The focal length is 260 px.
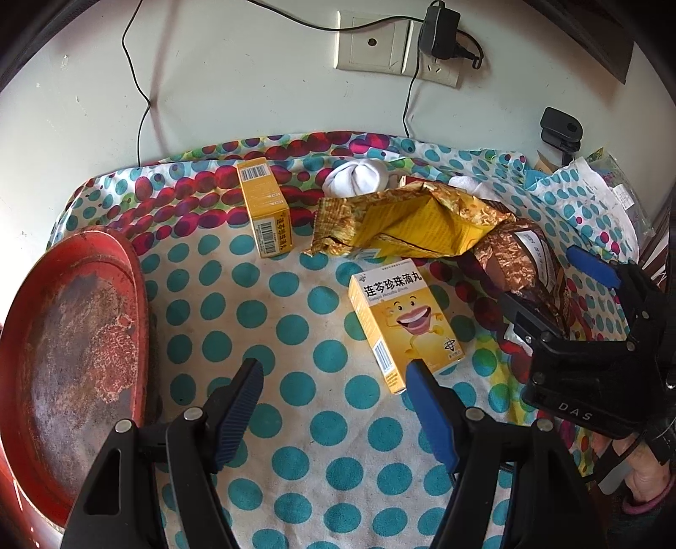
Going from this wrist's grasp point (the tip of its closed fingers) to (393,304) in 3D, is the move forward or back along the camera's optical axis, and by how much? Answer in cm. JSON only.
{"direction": "forward", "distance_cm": 4.2}

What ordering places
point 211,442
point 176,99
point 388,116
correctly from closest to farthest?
point 211,442 < point 176,99 < point 388,116

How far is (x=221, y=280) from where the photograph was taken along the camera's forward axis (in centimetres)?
20.8

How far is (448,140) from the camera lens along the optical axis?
33.6 cm

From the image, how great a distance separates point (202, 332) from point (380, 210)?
15.7 centimetres

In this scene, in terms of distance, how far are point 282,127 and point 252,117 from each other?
0.148ft

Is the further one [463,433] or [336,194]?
[336,194]

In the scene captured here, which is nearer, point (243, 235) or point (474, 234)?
point (474, 234)

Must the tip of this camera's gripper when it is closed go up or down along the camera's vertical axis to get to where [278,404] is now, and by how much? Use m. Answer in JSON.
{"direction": "down", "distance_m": 0.042}

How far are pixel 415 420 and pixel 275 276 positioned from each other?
0.16 metres

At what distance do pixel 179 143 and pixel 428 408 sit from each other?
40.3 cm

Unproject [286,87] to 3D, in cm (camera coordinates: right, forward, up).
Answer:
(-5.8, 24.6, 25.5)

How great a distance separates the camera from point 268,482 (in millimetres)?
134

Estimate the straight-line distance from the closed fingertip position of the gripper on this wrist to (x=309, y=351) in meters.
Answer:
0.06

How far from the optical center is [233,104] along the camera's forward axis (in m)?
0.25

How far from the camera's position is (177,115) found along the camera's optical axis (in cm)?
23.7

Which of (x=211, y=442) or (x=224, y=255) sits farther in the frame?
(x=224, y=255)

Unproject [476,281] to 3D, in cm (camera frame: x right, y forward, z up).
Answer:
(13.9, 22.4, 1.0)

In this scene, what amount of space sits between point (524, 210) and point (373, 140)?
0.25m

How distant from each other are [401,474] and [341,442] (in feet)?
0.16

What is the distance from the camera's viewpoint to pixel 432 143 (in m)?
0.34

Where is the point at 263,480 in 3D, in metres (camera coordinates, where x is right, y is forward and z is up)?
(-0.046, 0.134, -0.125)

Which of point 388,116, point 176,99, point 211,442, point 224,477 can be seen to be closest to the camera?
point 211,442

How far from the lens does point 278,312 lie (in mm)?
198

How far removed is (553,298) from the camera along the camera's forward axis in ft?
0.43

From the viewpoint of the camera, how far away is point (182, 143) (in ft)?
0.90

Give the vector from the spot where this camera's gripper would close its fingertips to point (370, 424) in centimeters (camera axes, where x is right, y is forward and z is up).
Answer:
(2.6, 2.9, -5.5)
